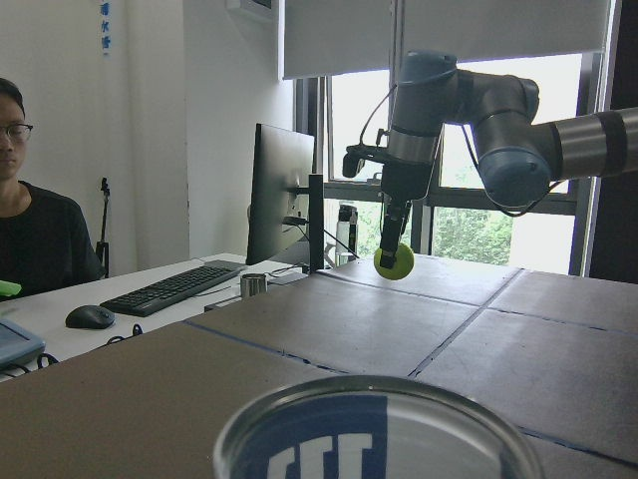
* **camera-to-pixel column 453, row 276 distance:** 113.4 cm
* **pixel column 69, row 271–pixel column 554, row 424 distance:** 131.3 cm
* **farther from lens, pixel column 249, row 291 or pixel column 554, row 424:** pixel column 249, row 291
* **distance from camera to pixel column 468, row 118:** 61.4 cm
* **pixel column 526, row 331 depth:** 77.3 cm
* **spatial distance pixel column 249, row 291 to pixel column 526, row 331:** 54.8 cm
